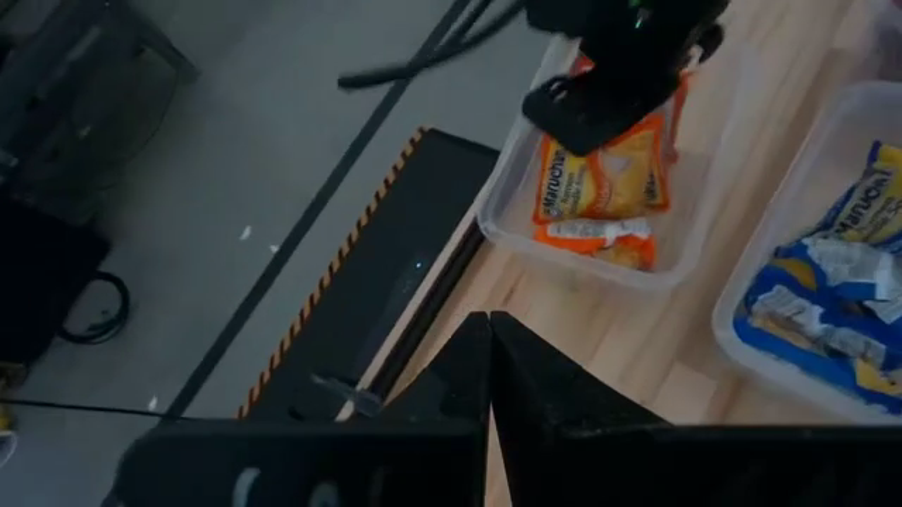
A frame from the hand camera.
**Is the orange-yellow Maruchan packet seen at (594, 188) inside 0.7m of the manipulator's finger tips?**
Yes.

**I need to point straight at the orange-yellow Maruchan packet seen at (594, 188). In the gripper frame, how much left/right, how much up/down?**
0.121m right / 0.029m down.

